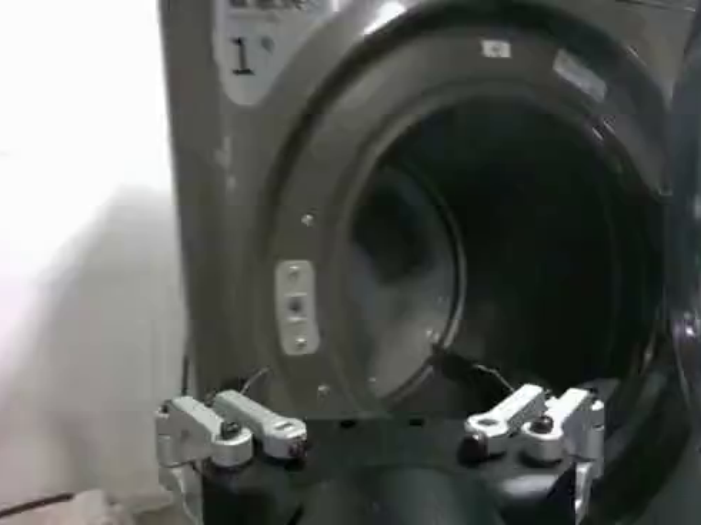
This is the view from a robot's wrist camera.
**Compute the depth of pixel (152, 334) in camera coordinates. Answer in inches. Number only.**
44.1

**How far does pixel (152, 334) sit from pixel (273, 69)? Answer in inches. Number only.**
35.2

**Would pixel (251, 84) be farther from the viewpoint than pixel (0, 360)? Yes or no?**
No.

**How far off is pixel (324, 141) from whoever took this picture? Answer in inches. Number only.**
16.3

**how far away is pixel (391, 117) from the camera in this shot
Answer in inches. Number only.**
17.2

